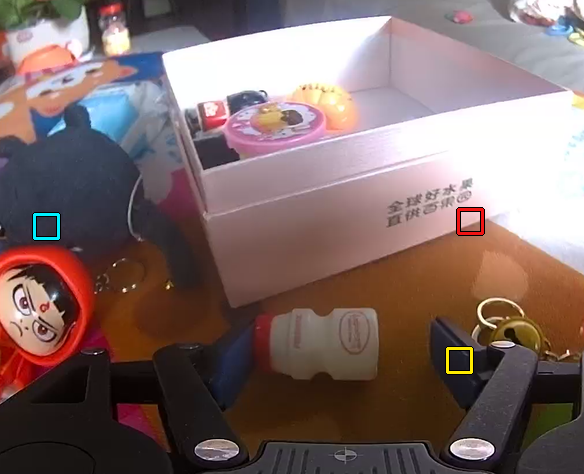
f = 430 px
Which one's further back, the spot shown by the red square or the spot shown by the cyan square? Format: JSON {"value": "spot shown by the red square"}
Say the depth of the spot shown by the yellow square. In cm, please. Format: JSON {"value_cm": 10.5}
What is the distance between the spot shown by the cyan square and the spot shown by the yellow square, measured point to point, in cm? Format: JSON {"value_cm": 17.6}
